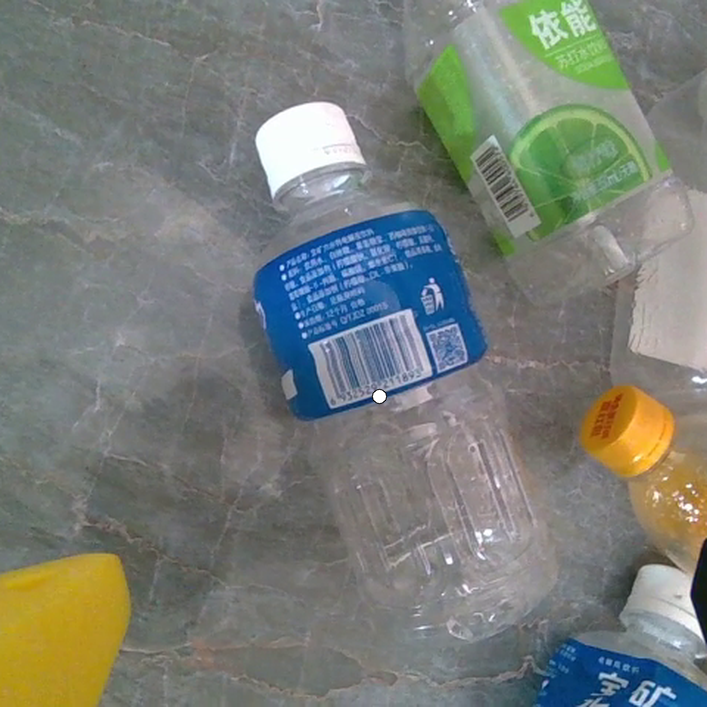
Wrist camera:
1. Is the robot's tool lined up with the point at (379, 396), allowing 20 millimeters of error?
Yes
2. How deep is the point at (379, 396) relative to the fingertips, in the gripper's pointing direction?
64 millimeters
